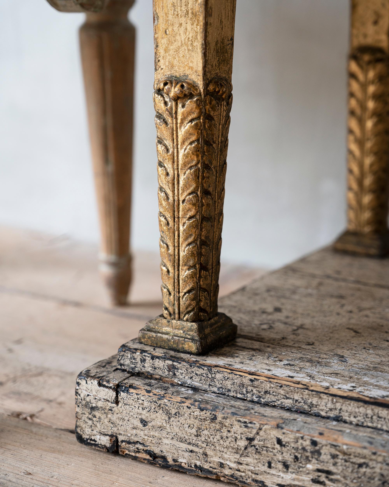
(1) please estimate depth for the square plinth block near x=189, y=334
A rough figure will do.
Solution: 57 cm, roughly.
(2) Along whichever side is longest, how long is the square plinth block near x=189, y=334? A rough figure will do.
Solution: About 6 cm.
